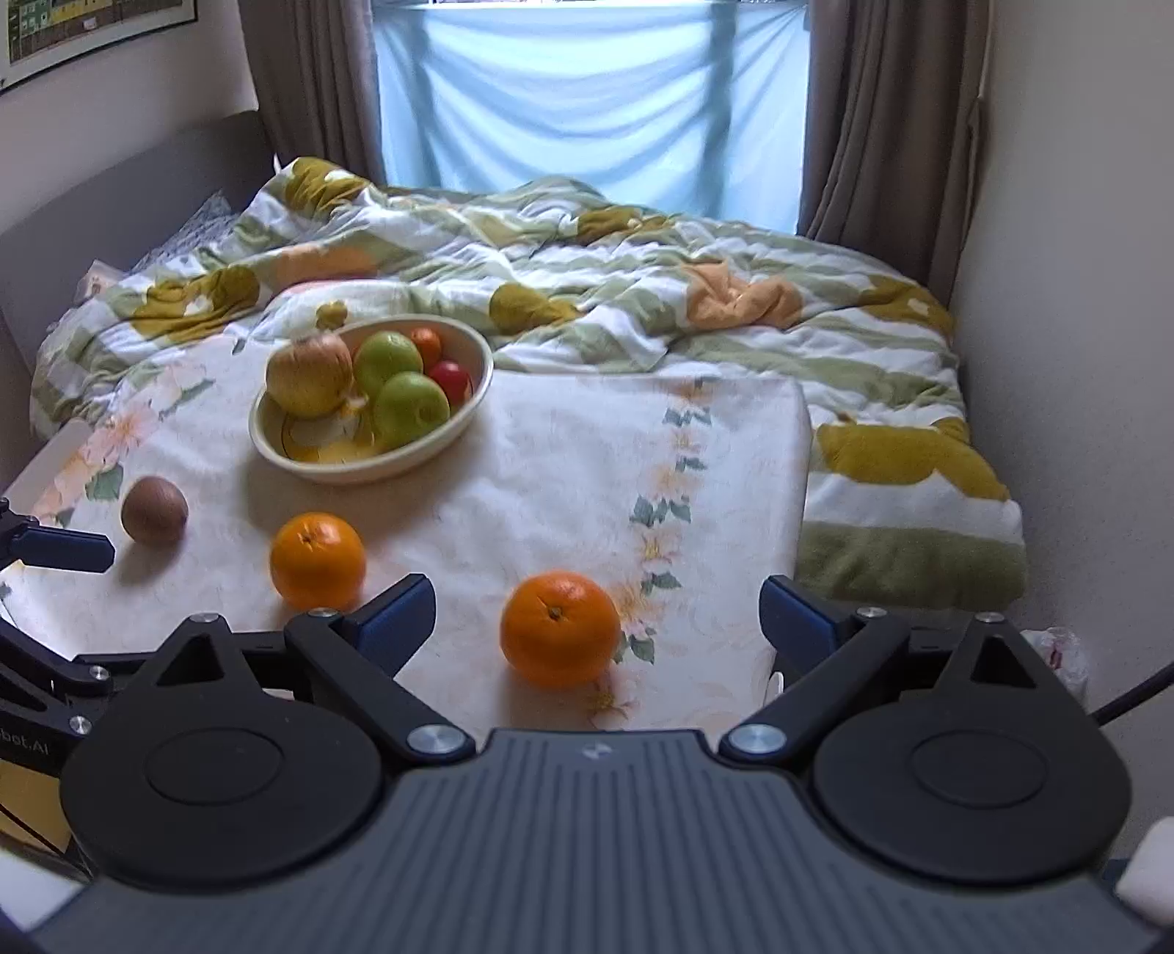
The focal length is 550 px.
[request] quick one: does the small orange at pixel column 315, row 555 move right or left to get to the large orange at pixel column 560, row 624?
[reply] right
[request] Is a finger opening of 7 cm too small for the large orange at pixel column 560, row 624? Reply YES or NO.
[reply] NO
